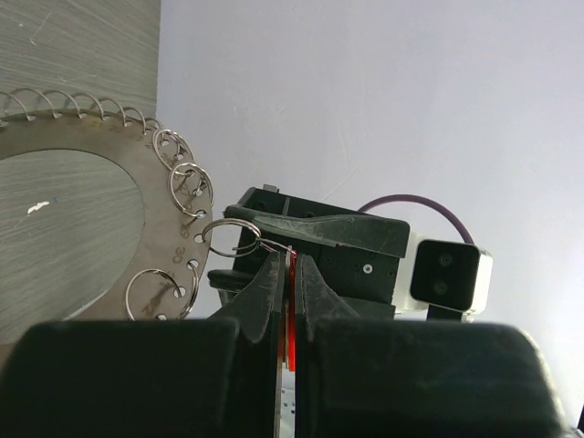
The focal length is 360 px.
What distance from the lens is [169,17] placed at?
2.064 feet

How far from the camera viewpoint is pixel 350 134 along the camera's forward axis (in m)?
0.673

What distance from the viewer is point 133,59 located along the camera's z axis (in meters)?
0.540

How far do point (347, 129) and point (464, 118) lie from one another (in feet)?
0.698

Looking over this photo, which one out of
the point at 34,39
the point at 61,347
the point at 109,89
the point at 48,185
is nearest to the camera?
the point at 61,347

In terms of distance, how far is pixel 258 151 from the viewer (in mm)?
690

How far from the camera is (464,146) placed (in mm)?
659

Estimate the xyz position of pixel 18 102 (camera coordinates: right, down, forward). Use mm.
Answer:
(-256, -111, 331)

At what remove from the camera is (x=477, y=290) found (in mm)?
220

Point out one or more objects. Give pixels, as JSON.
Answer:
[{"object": "keyring", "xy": [164, 210]}]

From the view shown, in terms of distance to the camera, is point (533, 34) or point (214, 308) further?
point (214, 308)

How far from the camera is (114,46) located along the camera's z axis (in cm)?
48.6

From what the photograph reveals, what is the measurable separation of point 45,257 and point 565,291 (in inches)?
34.43

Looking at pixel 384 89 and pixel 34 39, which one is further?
pixel 384 89

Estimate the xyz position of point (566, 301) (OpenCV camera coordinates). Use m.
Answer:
(0.541, 0.160, 0.698)

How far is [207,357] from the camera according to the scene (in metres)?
0.032

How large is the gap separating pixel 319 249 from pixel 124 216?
455 mm

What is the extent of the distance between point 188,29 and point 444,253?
628 millimetres
